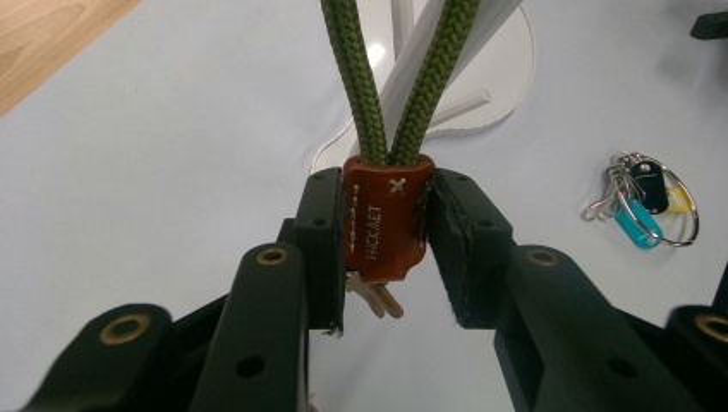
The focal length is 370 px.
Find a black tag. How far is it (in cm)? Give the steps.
Location: (646, 170)
Edges: (642, 161), (661, 211)
Span in the image = sqrt((661 - 642)^2 + (211 - 161)^2) = 53 px
Physical span: about 4.4 cm
Distance from the camera = focal length * physical span / span in the image = 370 * 4.4 / 53 = 30.7 cm
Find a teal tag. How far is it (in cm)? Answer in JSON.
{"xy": [646, 242], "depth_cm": 30.9}
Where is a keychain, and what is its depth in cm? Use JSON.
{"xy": [637, 194], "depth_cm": 30.8}
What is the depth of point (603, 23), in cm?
35.5
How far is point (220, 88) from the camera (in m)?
0.259
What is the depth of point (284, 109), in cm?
26.7
